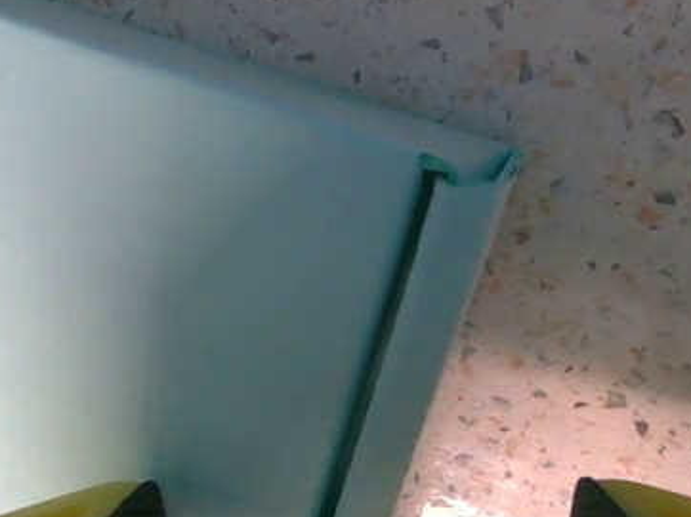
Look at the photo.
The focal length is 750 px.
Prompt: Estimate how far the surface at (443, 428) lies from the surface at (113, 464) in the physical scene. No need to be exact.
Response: about 5 cm

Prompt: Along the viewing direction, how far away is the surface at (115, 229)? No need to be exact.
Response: about 10 cm

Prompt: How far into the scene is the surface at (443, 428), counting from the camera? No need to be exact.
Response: about 12 cm

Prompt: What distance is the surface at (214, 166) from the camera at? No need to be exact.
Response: about 9 cm

